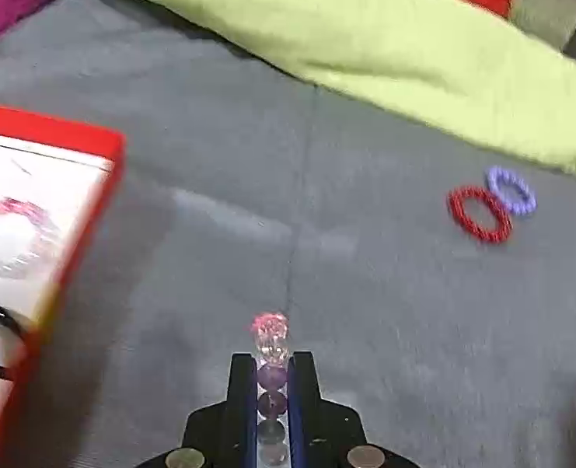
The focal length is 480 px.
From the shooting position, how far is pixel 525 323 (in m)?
0.298

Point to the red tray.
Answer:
[78, 247]

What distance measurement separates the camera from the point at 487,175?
0.432 metres

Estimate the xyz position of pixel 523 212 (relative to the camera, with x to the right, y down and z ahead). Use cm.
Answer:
(21.4, -2.0, 39.5)

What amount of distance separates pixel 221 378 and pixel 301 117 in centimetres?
25.5

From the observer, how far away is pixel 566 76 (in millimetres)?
510

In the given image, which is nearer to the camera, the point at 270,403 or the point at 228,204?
the point at 270,403

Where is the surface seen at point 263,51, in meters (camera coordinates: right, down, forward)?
(-0.022, -0.177, 0.441)

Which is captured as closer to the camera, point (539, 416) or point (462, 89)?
point (539, 416)

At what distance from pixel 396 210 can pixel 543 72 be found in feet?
1.124

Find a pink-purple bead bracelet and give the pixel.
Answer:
(271,344)

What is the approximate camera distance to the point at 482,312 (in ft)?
0.962

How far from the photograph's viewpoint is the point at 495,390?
25.0 cm

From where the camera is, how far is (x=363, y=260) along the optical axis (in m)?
0.300

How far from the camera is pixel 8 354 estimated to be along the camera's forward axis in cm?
18.1

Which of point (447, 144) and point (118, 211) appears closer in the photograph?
point (118, 211)

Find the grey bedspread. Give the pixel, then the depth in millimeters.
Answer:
(342, 270), 288 millimeters

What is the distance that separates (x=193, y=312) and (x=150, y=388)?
49 millimetres

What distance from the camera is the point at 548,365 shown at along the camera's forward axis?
275 millimetres

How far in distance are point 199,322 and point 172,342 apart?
19 millimetres
